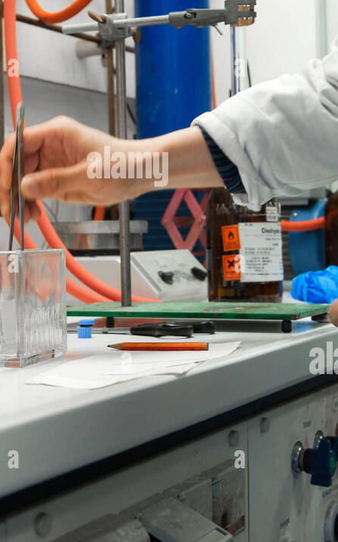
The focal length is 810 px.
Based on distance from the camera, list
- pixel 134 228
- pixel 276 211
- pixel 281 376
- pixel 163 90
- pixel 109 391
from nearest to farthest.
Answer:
pixel 109 391
pixel 281 376
pixel 276 211
pixel 134 228
pixel 163 90

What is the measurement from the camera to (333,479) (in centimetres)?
96

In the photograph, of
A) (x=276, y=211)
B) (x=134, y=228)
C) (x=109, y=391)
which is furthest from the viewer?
(x=134, y=228)

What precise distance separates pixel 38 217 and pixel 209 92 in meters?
0.84

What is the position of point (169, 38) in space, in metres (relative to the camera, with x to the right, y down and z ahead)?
(0.00, -0.56, 1.92)

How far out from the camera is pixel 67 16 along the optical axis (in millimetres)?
1832

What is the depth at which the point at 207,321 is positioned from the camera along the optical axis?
1034mm

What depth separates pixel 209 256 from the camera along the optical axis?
4.64 ft

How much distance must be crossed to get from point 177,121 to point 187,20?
2.53 ft

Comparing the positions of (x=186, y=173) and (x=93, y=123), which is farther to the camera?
(x=93, y=123)

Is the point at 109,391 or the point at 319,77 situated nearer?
the point at 109,391

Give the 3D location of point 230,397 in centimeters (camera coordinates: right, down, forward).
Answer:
(5, 11, 73)

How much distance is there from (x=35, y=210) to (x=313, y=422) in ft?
1.45

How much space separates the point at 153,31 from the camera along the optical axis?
6.32 ft

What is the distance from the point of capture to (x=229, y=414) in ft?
2.56

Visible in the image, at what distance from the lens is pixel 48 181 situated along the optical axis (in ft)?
3.26

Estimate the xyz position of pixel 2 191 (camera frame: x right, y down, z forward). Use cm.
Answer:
(-20, -9, 95)

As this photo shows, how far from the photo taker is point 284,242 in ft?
6.89

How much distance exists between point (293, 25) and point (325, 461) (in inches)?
76.4

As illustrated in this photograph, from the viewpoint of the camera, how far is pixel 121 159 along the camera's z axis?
1.00 m

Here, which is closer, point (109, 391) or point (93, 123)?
point (109, 391)

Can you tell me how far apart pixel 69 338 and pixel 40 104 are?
118cm

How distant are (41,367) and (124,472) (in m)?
0.15
